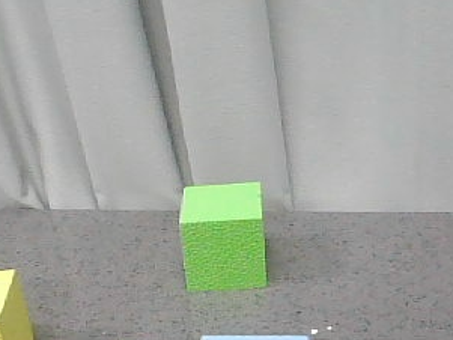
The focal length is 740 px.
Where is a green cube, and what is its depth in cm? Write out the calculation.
Position in the image: (220, 218)
Endpoints: (219, 185), (225, 289)
Apparent size = sqrt((225 - 219)**2 + (289 - 185)**2) = 104 px
Physical size ~ 8.0 cm
Depth = focal length * physical size / apparent size = 740 * 8.0 / 104 = 56.9 cm
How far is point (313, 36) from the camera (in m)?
0.60
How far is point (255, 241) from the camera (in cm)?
53.7
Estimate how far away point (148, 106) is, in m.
0.63
